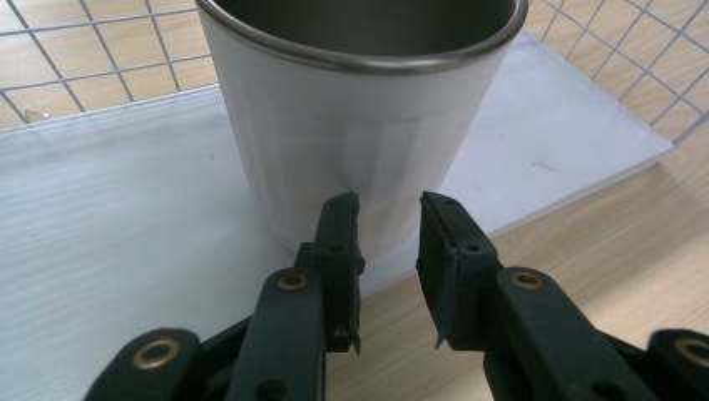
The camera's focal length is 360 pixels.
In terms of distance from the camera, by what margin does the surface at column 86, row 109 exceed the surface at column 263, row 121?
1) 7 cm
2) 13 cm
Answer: 2) 13 cm
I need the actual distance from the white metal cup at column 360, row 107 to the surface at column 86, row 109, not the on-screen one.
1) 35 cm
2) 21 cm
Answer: 2) 21 cm
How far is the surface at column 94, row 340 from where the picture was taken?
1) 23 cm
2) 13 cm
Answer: 2) 13 cm
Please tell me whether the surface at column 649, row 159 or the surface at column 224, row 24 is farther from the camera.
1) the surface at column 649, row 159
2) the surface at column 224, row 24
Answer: 1) the surface at column 649, row 159
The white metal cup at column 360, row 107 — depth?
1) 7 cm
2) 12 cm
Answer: 1) 7 cm
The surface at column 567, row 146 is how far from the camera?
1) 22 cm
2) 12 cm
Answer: 1) 22 cm
